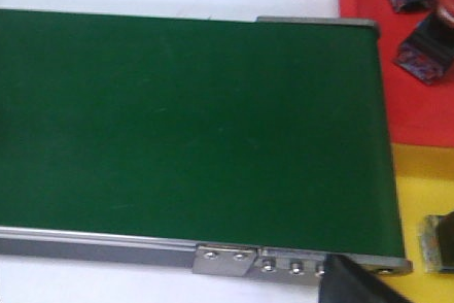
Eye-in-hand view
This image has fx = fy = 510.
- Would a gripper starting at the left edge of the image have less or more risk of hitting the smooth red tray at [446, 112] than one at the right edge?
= less
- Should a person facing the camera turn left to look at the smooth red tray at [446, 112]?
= yes
